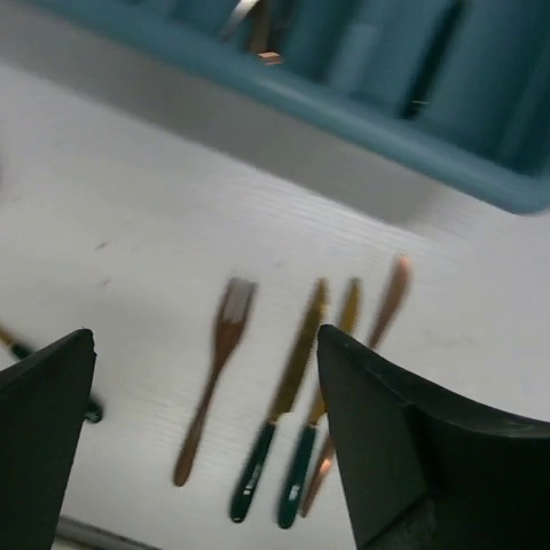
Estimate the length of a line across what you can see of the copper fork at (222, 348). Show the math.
Real size ≈ 15.7 cm
Edge pixels: (188, 478), (242, 278)
Size in the image = sqrt((242 - 188)^2 + (478 - 278)^2) = 207 px
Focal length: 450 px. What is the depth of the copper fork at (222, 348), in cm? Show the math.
Distance = focal length * real size / size in the image = 450 * 15.7 / 207 = 34.1 cm
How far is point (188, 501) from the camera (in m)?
0.34
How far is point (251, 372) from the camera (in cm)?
33.7
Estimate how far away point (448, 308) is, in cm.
33.7
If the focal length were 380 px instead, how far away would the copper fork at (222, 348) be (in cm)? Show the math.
Distance = focal length * real size / size in the image = 380 * 15.7 / 207 = 28.8 cm
